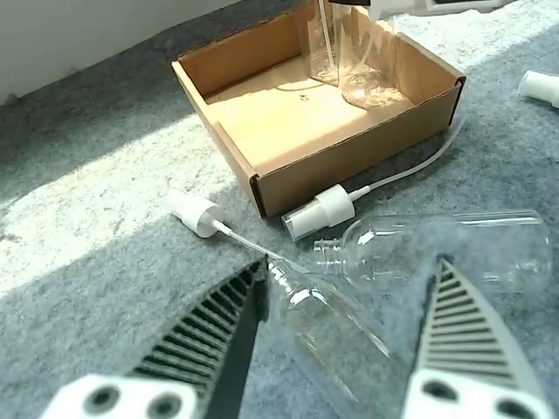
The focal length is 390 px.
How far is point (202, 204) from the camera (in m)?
0.248
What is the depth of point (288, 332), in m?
0.214
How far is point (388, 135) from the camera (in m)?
0.251
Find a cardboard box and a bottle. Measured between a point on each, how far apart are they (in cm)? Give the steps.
Cardboard box: at (284, 128), depth ≈ 30.6 cm
Bottle: at (501, 249), depth ≈ 22.0 cm
Difference across the image ≈ 14.7 cm
Depth difference = 30.6 − 22.0 = 8.6 cm
Total distance = √(difference across the image² + depth difference²) = √(14.7² + 8.6²) = 17.0 cm
